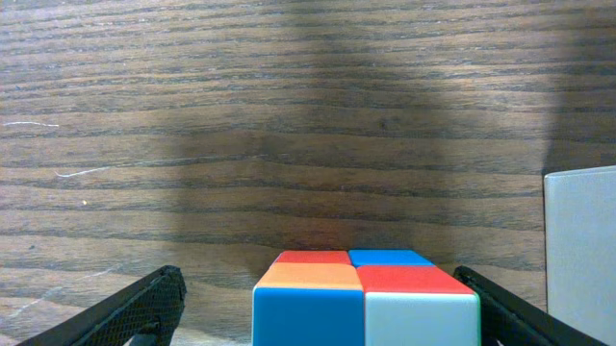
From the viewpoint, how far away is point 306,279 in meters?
0.074

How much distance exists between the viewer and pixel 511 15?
4.74 inches

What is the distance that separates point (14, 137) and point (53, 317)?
7.5 centimetres

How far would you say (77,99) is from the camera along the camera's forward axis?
128 mm

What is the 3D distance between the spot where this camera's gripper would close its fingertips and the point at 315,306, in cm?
2.9

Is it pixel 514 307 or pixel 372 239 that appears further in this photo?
pixel 372 239

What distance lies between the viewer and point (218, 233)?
0.120m

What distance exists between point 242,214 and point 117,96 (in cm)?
7.1

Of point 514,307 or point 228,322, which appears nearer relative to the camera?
point 514,307

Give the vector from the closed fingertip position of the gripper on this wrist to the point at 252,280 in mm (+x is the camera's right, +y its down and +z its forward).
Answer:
(-21, 6, 23)

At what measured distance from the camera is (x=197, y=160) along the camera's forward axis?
0.123 m

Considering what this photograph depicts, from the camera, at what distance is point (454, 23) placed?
0.121 m

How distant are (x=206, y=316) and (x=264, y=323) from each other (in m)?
0.062

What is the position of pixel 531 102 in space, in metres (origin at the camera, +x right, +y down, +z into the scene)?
(0.084, -0.027, 0.117)

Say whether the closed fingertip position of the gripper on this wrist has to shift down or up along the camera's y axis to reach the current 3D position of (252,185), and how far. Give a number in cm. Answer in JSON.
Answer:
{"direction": "up", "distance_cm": 2.9}

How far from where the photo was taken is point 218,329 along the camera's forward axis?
11.7 cm

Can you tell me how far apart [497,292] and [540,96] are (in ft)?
0.279

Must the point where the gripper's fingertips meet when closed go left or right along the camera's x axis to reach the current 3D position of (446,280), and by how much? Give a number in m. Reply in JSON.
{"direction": "right", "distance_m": 0.035}

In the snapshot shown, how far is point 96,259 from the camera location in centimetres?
12.2

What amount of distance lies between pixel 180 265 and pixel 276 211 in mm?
43

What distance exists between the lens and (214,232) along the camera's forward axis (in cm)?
12.0

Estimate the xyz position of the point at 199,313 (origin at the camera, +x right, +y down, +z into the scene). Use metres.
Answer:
(-0.042, 0.053, 0.118)

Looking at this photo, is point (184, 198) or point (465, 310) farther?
point (184, 198)

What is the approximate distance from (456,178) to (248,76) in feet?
0.293

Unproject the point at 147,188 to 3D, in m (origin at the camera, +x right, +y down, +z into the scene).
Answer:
(-0.064, 0.006, 0.123)
